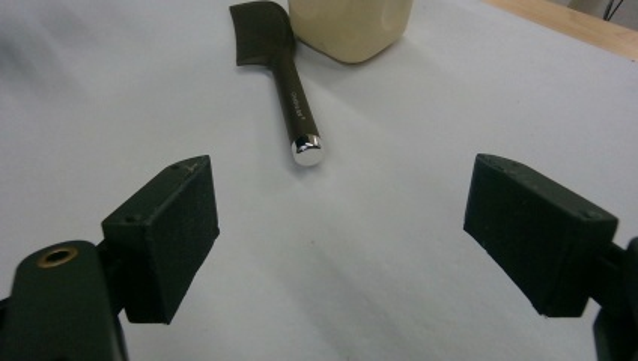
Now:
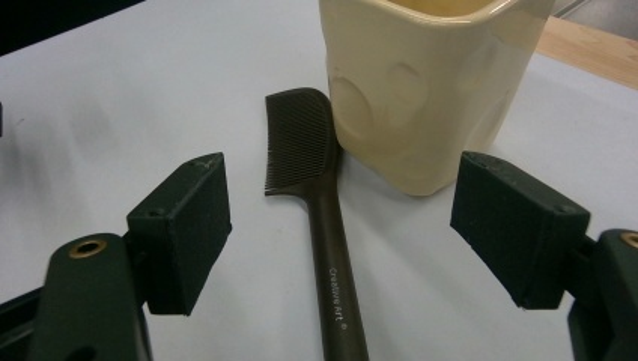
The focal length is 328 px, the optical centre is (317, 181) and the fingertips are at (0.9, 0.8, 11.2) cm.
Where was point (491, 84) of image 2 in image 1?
out of view
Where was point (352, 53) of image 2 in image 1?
out of view
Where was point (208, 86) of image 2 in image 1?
out of view
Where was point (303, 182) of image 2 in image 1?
[266, 54]
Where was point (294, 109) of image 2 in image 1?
[254, 14]
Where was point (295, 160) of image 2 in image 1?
[259, 43]
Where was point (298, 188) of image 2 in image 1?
[263, 58]
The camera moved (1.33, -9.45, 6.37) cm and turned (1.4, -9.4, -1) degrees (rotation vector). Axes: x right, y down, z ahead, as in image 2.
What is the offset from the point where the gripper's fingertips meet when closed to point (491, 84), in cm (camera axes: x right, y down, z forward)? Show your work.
Same point in image 1: out of view, so can't triangulate
Depth by eye ≈ 14.0 cm
Right of the camera = (x - centre x) × depth / focal length = (491 - 317) × 14.0 / 328 = 7.4 cm
Down from the camera = (y - centre y) × depth / focal length = (84 - 181) × 14.0 / 328 = -4.1 cm
Offset = (right, down, depth) - fingertips = (7.4, -4.1, 14.0) - (0.9, 0.8, 11.2) = (6.5, -4.9, 2.8) cm
Between the fingers? no
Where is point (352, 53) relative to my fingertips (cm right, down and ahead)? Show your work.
Same point in image 1: out of view, so can't triangulate
Depth by eye ≈ 14.5 cm
Right of the camera = (x - centre x) × depth / focal length = (352 - 317) × 14.5 / 328 = 1.5 cm
Down from the camera = (y - centre y) × depth / focal length = (53 - 181) × 14.5 / 328 = -5.7 cm
Offset = (right, down, depth) - fingertips = (1.5, -5.7, 14.5) - (0.9, 0.8, 11.2) = (0.6, -6.5, 3.3) cm
Between the fingers? no
